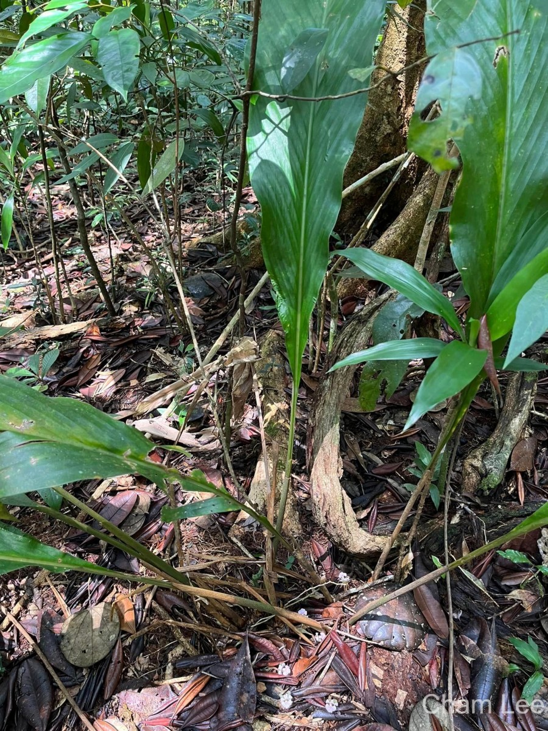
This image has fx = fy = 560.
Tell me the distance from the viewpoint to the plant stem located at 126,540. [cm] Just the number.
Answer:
64.6
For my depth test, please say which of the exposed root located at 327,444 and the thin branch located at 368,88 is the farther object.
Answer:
exposed root
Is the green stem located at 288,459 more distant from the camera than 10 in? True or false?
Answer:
true
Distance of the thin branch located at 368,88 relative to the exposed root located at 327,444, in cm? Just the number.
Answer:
52.6
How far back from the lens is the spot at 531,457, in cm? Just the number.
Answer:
91.6
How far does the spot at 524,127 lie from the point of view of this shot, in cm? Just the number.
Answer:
58.2
